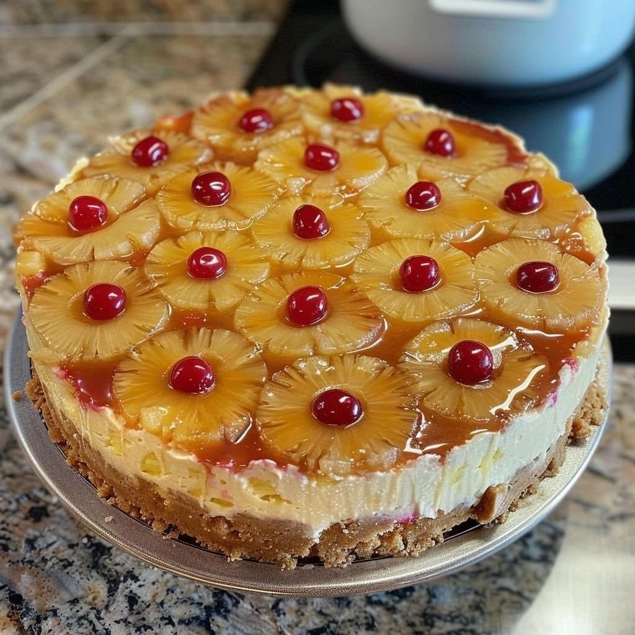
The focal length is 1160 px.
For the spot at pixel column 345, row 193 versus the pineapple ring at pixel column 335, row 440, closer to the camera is the pineapple ring at pixel column 335, row 440.
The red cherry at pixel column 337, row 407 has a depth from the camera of 0.500 m.
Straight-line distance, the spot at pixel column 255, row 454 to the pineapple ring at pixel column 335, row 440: 0.035 m.
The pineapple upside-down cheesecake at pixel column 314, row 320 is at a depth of 0.546 m.
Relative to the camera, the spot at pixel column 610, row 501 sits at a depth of 0.626 m.
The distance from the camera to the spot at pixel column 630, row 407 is 0.676 m.
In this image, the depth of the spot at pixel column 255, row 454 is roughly 0.504 m.
